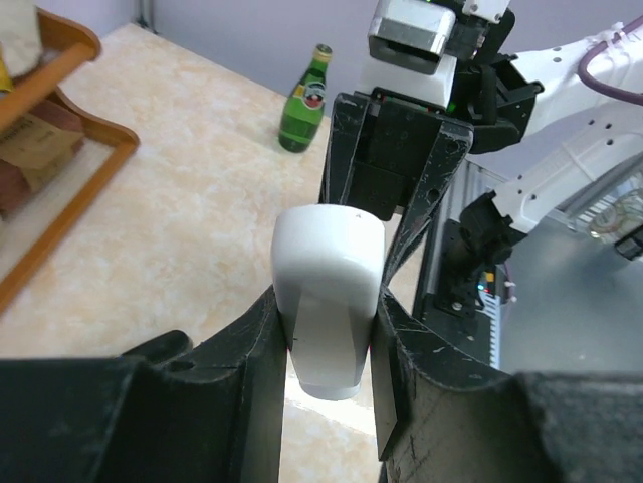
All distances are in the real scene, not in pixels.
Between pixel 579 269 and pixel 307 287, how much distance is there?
83.8 cm

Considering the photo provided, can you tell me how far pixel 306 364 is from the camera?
0.452 ft

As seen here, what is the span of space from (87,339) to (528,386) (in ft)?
1.637

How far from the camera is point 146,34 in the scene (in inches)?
31.02

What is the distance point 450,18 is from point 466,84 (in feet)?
0.437

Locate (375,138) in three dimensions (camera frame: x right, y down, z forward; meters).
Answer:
(0.032, -0.069, 0.262)

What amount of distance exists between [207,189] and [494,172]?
2.045 feet

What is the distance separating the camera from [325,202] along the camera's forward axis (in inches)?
10.78

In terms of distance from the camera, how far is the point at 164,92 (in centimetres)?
70.4

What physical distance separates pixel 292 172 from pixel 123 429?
662 millimetres

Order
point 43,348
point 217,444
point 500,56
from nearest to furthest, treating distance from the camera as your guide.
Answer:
point 217,444 < point 500,56 < point 43,348

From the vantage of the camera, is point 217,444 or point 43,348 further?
point 43,348

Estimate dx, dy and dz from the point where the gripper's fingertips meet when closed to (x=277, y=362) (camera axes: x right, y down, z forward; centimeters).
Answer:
(-1.5, 1.5, -3.7)

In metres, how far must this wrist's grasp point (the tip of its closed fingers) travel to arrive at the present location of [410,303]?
0.477

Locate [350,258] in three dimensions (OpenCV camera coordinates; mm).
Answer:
(6, 4, 92)

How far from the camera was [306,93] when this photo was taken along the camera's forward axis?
0.627 m

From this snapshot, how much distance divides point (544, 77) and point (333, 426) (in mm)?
423

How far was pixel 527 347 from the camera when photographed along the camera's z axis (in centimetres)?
61.5

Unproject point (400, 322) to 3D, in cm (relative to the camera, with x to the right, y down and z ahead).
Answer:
(1.9, 2.1, 10.1)

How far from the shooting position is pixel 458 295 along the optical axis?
2.041 ft

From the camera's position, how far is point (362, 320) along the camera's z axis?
0.368 ft

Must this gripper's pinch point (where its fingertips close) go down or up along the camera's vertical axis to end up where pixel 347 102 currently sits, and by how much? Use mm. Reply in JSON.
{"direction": "up", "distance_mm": 105}

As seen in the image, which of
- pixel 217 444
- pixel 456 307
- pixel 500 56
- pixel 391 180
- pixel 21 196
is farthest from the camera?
pixel 456 307

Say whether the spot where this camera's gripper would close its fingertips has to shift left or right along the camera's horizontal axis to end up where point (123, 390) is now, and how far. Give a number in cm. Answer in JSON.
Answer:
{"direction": "left", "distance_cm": 2.1}

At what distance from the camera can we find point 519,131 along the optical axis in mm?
350

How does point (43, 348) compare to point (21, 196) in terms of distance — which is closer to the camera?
point (43, 348)

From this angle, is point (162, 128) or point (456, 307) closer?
point (456, 307)
